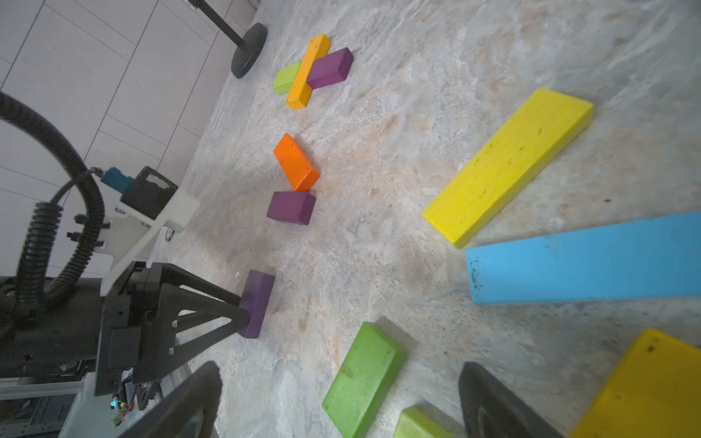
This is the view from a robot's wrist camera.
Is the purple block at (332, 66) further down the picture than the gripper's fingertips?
No
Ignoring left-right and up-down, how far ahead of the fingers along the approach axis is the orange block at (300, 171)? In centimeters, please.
About 20.2 cm
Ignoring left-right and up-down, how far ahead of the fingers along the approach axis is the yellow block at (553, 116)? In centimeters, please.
About 8.0 cm
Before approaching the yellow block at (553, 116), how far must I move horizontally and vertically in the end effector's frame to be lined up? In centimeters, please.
Right 11.2 cm; up 8.1 cm
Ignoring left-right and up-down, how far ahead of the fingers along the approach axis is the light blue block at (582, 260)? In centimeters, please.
About 2.9 cm
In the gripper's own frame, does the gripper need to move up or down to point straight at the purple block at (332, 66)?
Up
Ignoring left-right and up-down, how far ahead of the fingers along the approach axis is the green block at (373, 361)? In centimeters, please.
About 4.2 cm
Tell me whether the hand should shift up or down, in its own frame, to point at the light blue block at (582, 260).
Up
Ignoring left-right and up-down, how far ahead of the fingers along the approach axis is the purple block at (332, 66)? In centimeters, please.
About 27.3 cm
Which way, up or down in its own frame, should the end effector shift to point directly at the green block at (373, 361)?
Down
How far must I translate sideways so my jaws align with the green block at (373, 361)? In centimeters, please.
Right 2.0 cm
